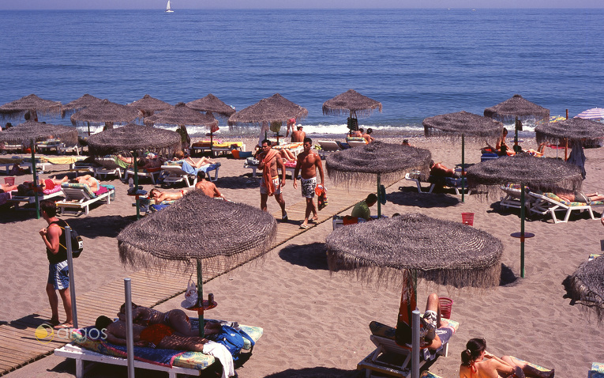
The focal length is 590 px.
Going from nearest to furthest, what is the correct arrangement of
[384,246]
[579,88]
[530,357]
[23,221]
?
1. [384,246]
2. [530,357]
3. [23,221]
4. [579,88]

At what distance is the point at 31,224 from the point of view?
37.0 feet

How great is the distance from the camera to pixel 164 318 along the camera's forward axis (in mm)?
6195

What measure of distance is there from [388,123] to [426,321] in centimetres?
3026

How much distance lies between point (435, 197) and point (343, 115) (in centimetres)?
2397

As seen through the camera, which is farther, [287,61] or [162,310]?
[287,61]

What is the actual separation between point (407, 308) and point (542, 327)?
94.0 inches

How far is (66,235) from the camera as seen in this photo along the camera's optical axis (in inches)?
230

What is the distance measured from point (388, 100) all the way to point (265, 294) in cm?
3646

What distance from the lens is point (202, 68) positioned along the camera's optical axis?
209ft

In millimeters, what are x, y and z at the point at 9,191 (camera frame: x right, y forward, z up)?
(-5927, 12023, -56)

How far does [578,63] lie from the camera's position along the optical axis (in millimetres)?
59656

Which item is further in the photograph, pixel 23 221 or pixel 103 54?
pixel 103 54

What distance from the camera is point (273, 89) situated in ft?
160

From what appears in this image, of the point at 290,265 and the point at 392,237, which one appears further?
the point at 290,265

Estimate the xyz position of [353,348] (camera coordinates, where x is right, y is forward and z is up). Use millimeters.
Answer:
(575, 6645, -1784)

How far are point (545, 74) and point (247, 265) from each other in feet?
170

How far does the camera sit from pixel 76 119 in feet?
53.4

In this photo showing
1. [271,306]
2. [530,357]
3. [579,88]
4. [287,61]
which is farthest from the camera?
[287,61]

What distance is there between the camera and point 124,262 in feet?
19.2

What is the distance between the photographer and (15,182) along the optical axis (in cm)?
1496

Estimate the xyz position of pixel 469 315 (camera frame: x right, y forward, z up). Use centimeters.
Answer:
(213, 752, -160)

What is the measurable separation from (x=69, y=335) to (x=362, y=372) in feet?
10.7
